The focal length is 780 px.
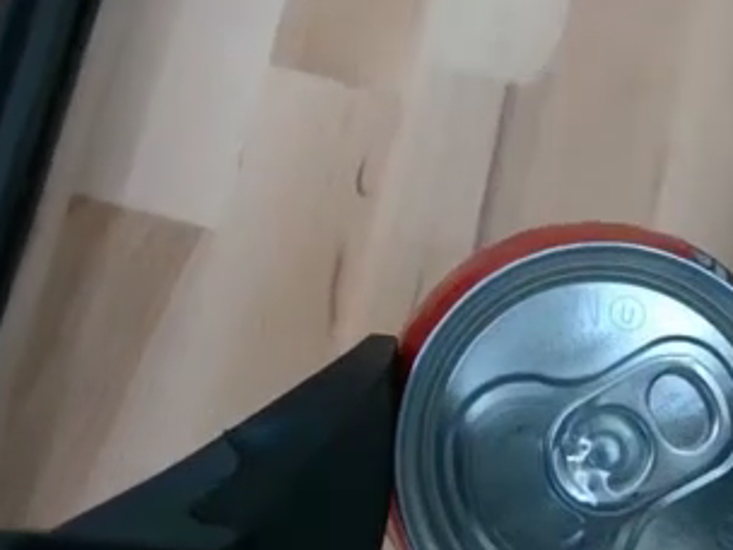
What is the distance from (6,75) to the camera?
0.778ft

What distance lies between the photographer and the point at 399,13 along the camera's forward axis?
0.799 feet

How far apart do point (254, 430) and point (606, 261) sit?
0.045 metres

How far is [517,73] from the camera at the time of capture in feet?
0.785

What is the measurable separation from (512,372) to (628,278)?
0.061 ft

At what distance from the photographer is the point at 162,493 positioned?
0.227 feet

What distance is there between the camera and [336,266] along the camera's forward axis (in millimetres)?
242

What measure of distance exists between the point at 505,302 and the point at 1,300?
0.623 feet

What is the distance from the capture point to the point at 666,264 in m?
0.092

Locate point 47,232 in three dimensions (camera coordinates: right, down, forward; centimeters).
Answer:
(-8.9, -1.3, 24.7)

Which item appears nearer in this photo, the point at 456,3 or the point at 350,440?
the point at 350,440

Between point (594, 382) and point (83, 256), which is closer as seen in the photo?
point (594, 382)

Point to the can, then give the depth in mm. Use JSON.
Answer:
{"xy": [601, 445], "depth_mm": 91}

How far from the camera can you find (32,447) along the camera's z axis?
0.806ft

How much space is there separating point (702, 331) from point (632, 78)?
0.167 m

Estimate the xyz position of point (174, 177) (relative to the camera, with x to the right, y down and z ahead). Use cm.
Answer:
(-5.5, -2.9, 24.6)

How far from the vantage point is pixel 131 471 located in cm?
24.4
